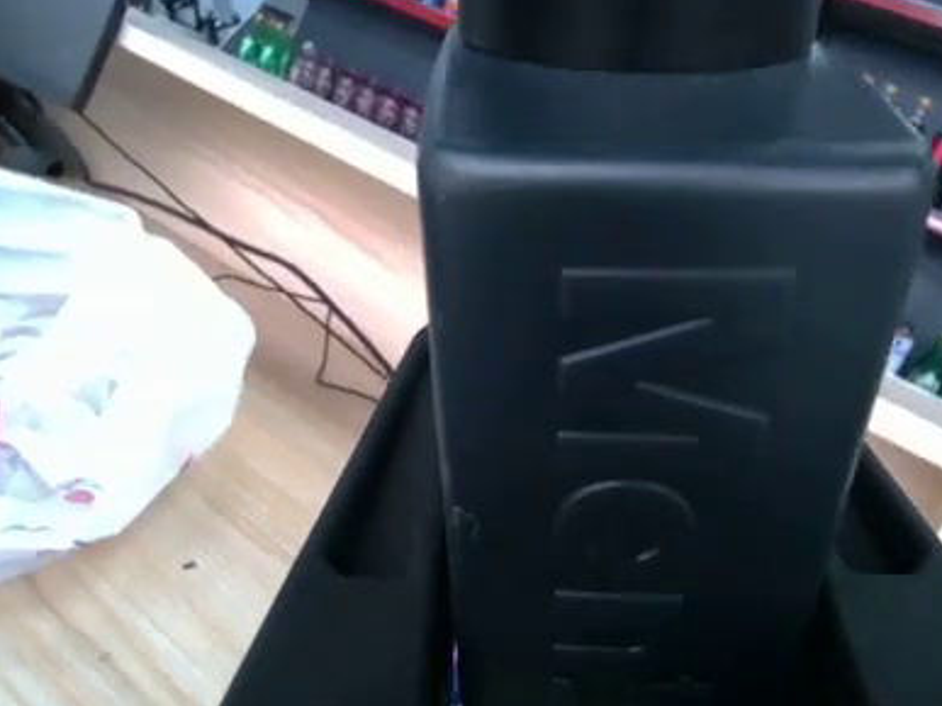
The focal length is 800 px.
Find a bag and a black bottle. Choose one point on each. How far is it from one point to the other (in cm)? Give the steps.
Bag: at (10, 344), depth ≈ 44.9 cm
Black bottle: at (653, 373), depth ≈ 6.3 cm
Offset in the image plane ≈ 30.8 cm
Depth offset = 44.9 − 6.3 = 38.6 cm
Distance = √(offset in the image plane² + depth offset²) = √(30.8² + 38.6²) = 49.4 cm
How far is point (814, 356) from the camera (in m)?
0.06
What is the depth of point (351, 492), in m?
0.09
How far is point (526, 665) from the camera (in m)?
0.08
